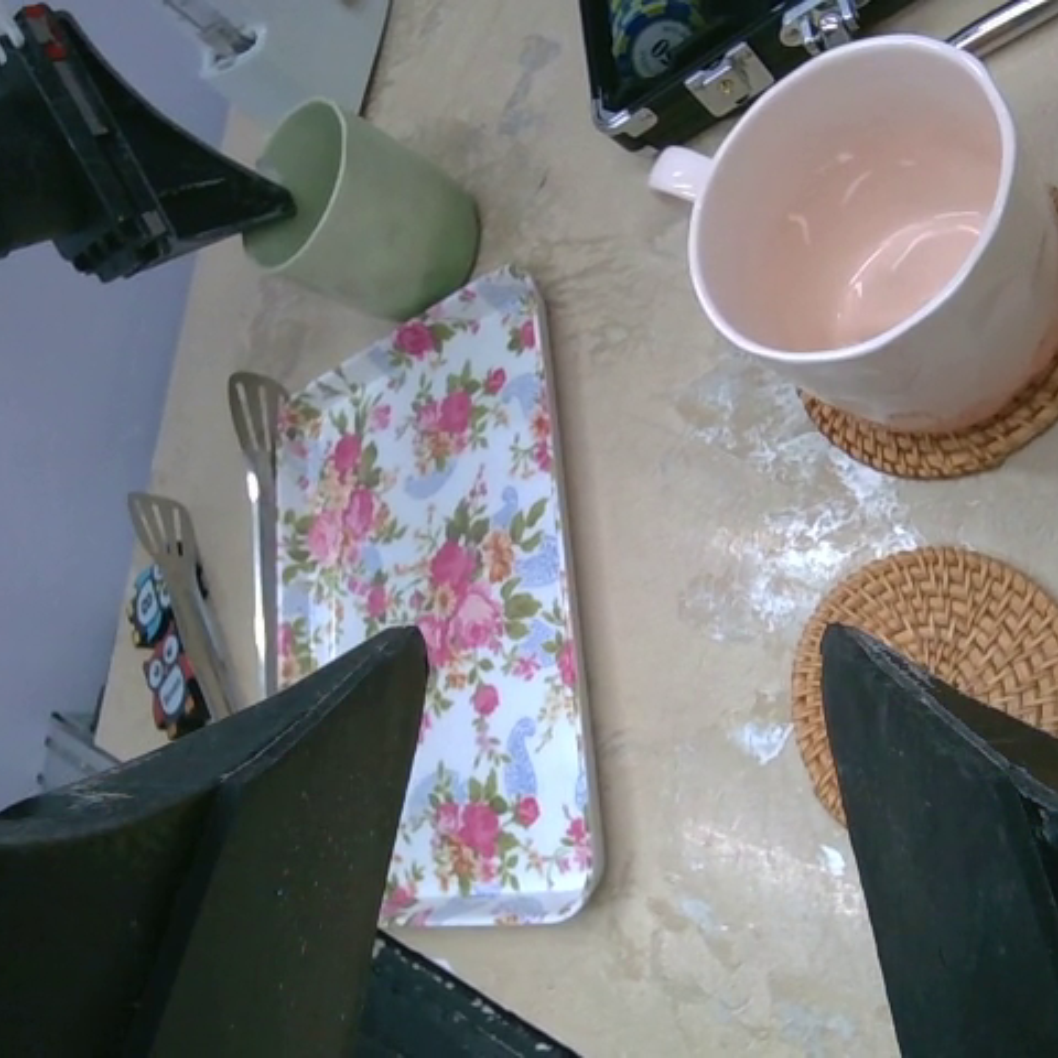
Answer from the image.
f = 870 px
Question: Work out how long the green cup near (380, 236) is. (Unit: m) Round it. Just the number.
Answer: 0.12

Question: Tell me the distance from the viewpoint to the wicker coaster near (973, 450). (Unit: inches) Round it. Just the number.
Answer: 11

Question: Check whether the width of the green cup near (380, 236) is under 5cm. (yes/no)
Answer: No.

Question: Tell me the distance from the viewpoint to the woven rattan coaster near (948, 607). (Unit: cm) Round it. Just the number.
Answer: 28

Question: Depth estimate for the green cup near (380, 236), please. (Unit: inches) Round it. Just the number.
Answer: 16

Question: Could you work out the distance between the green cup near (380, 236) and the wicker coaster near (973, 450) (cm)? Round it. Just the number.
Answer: 29

